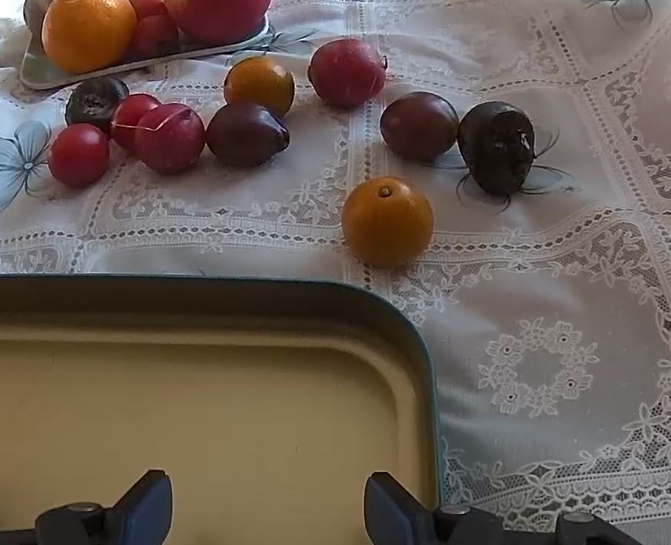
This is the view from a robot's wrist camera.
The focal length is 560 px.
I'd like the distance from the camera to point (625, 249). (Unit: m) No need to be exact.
0.22 m from the camera.
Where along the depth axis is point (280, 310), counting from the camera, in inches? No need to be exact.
9 in.
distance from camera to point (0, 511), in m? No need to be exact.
0.18 m from the camera.
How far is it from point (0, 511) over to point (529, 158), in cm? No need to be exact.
About 28 cm apart.
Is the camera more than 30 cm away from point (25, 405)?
No
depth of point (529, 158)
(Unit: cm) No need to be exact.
It's 26 cm away.
